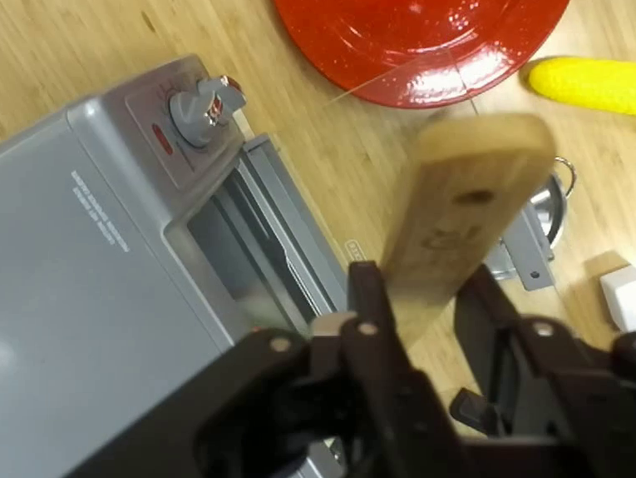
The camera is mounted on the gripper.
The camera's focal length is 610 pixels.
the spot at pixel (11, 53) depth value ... 53.2 cm.
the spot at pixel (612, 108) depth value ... 52.6 cm.
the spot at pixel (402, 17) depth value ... 52.6 cm.
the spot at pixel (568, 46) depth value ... 53.9 cm.
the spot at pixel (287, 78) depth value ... 54.5 cm.
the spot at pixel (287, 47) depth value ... 53.6 cm.
